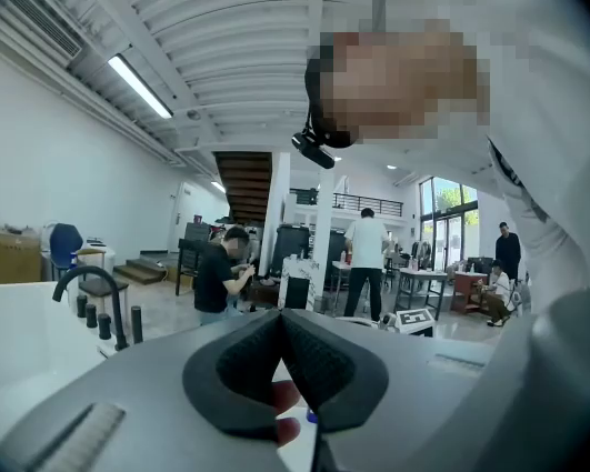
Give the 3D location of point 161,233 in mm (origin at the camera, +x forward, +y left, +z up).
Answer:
(3428, 3281, 21)

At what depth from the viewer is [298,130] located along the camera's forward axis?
252.9 centimetres

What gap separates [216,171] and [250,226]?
1992mm

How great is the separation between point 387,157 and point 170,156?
4353mm

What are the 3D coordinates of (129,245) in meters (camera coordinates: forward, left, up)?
(2.507, 3.345, -0.252)

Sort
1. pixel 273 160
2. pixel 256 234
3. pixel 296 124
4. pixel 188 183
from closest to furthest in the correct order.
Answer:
1. pixel 296 124
2. pixel 273 160
3. pixel 256 234
4. pixel 188 183

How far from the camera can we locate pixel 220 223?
3.490 m

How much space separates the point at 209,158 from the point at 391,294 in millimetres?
5186

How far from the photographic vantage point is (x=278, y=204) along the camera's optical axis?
3.368 m

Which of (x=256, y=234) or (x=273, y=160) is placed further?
(x=256, y=234)

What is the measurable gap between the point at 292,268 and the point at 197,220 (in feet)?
6.759

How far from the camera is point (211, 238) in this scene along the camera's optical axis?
8.996 ft

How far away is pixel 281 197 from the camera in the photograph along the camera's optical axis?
3.681 m

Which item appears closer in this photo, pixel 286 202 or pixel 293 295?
pixel 293 295

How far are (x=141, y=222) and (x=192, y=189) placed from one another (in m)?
1.936

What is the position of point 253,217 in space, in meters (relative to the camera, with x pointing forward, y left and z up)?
(4.576, 1.152, 0.529)

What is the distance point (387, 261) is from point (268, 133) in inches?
142.49

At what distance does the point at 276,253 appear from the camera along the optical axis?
284.7 centimetres

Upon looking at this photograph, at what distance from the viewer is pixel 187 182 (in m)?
4.027

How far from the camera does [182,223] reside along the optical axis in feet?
13.595

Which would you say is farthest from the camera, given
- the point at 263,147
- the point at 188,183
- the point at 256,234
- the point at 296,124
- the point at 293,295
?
the point at 188,183

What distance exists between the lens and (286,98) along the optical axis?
6.005ft

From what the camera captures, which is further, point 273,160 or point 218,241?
point 273,160
